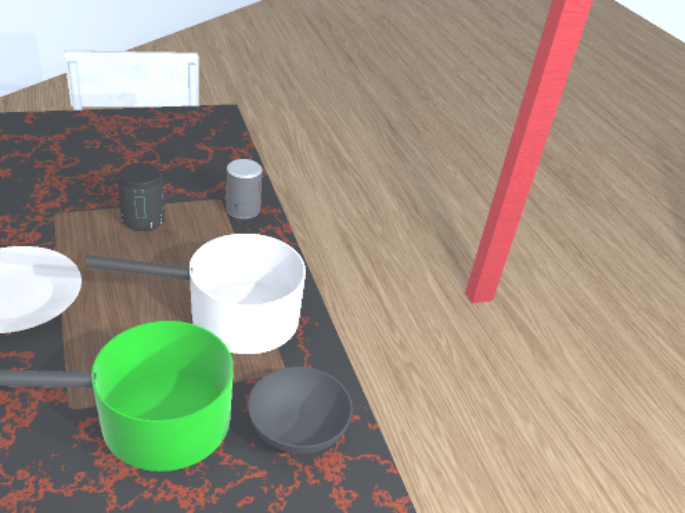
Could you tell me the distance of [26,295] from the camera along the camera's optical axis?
127.3cm

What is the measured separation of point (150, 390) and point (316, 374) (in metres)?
0.27

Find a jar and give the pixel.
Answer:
(141,197)

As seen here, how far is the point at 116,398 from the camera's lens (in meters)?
1.11

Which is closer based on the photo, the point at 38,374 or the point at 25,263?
the point at 38,374

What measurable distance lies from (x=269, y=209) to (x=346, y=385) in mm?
532

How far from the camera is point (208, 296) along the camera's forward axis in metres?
1.17

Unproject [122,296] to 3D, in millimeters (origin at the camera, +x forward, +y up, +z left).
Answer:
(1305, -74, 405)

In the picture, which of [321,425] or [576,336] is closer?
[321,425]

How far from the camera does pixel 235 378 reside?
3.871 feet

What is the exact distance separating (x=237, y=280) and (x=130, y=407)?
35.0 cm

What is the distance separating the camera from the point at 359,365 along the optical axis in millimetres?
2515

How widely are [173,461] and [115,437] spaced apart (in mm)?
88

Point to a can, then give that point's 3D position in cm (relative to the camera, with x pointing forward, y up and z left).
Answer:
(244, 188), at (149.3, 14.2, 20.5)

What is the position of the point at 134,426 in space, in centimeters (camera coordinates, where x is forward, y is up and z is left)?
(95.9, -23.2, 28.2)

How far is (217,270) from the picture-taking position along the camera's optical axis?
1.33m

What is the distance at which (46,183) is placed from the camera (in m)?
1.56

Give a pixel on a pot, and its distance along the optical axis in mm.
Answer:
[237, 281], 1368 mm

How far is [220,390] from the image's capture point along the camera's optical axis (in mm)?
1140
